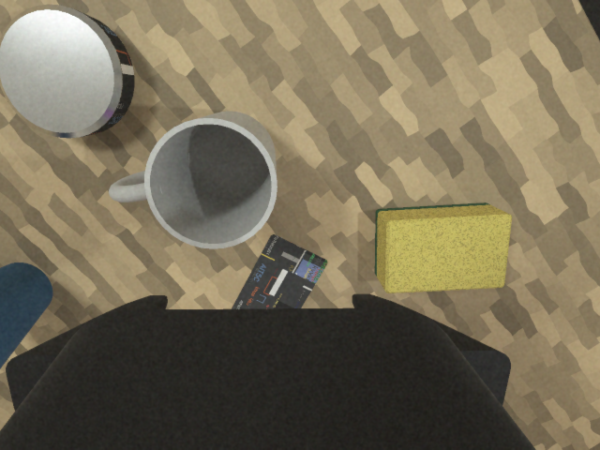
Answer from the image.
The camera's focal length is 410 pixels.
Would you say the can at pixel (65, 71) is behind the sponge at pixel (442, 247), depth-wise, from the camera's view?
No.

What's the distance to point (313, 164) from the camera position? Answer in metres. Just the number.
0.328

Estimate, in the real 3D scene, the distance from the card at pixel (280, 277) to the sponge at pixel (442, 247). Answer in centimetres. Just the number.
13.0

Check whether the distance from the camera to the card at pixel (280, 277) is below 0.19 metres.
No.

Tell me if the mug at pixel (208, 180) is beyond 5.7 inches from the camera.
Yes.

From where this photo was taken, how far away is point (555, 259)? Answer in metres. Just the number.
0.365

